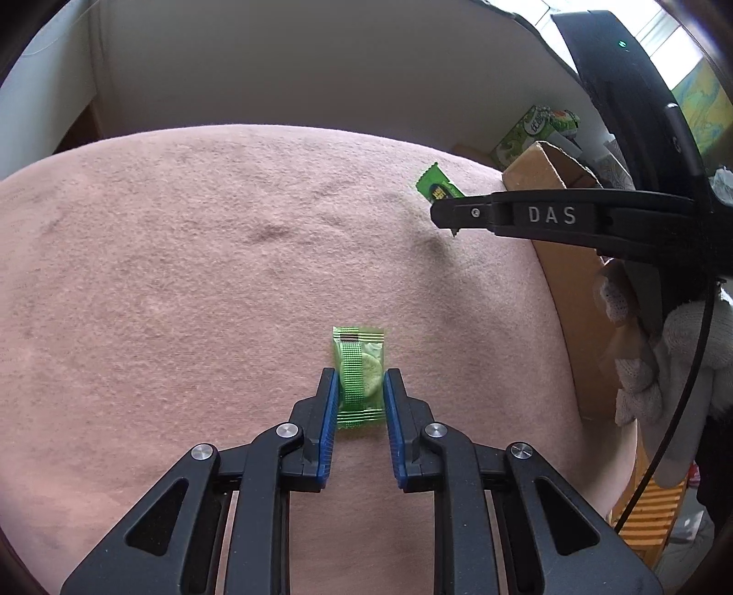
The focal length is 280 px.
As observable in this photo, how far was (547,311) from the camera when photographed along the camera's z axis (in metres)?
0.200

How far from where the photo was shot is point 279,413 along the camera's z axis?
0.380 ft

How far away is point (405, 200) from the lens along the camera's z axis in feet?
0.602

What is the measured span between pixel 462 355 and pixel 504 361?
0.120ft

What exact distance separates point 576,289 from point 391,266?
157mm

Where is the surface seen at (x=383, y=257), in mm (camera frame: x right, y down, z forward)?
(13, -27, 162)

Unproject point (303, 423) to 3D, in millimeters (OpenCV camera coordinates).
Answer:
(-19, 39, 85)

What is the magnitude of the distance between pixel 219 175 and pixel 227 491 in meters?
0.165

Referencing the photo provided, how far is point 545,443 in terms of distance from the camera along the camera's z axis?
155 mm

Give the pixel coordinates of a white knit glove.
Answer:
(660, 348)

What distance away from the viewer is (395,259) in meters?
0.164

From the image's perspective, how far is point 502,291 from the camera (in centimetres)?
18.7

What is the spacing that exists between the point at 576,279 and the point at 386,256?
159 mm

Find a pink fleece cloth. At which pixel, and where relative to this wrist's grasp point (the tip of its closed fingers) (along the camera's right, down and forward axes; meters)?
[193, 284], offset (-0.082, -0.045, -0.010)

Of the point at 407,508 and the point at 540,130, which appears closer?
the point at 407,508

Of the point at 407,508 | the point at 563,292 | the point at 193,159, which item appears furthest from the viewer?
the point at 563,292

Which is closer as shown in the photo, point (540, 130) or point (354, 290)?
point (354, 290)

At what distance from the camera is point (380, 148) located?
0.197 m

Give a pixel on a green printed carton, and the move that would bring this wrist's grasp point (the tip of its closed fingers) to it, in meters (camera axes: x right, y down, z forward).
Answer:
[534, 132], offset (0.494, -0.524, 0.449)

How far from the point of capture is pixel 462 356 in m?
0.157

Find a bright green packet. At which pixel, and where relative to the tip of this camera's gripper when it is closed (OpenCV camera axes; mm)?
(359,377), offset (0, -2, -6)
